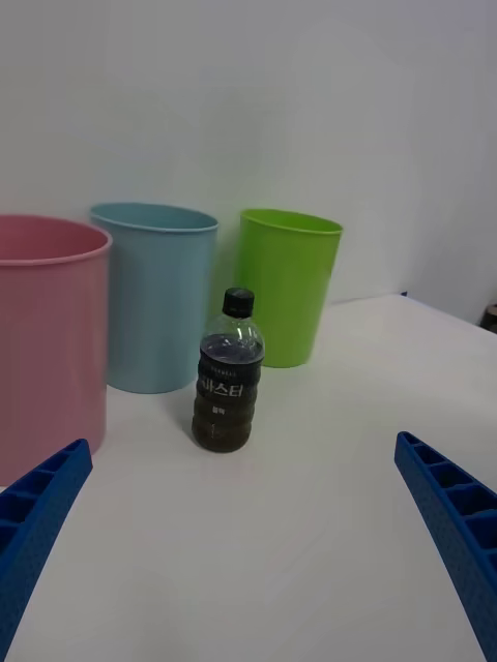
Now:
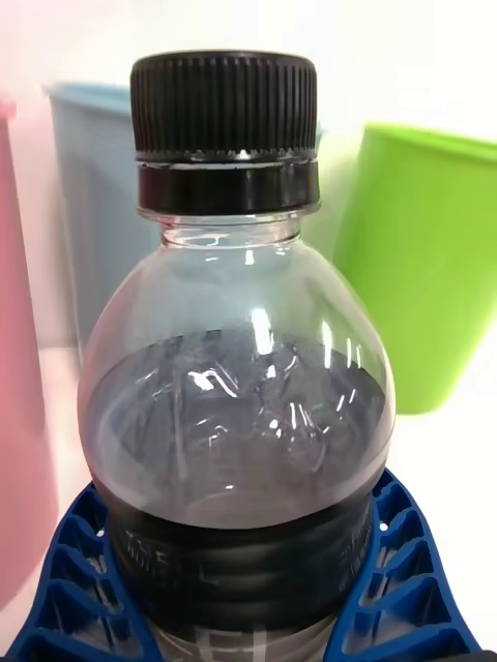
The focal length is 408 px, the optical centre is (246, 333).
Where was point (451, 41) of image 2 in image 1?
[284, 159]
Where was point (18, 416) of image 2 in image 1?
[104, 351]
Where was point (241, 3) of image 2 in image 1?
[170, 153]
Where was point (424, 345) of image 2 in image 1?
[287, 323]
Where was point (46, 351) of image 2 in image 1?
hidden
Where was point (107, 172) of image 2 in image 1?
[125, 247]
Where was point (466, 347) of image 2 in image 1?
[311, 322]
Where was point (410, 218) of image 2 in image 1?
[268, 256]
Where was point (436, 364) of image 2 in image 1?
[296, 333]
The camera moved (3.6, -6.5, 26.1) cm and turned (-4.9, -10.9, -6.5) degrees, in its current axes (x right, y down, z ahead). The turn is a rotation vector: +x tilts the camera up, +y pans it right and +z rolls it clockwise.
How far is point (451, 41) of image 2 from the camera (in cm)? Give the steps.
In image 1: (284, 159)
Lens distortion: small
Without the rotation = (284, 159) rotated by (4.9, 10.9, 6.5) degrees = (392, 118)
Parallax in y = 118 - 41 = 77 px
Pixels from centre = 118 - 333 = -215 px
Depth = (focal length × move down - pixels from centre × move ahead) / parallax = (408 × (-6.5) - (-215) × 26.1) / 77 = (-2652 - (-5611.5)) / 77 = 2959.5 / 77 = 38.4 cm
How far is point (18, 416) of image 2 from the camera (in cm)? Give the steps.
In image 1: (104, 351)
Lens distortion: small
Without the rotation = (104, 351) rotated by (4.9, 10.9, 6.5) degrees = (187, 305)
Parallax in x = 187 - 18 = 169 px
Pixels from centre = 187 - 246 = -59 px
Depth = (focal length × move right - pixels from centre × move ahead) / parallax = (408 × 3.6 - (-59) × 26.1) / 169 = (1468.8 - (-1539.9)) / 169 = 3008.7 / 169 = 17.8 cm
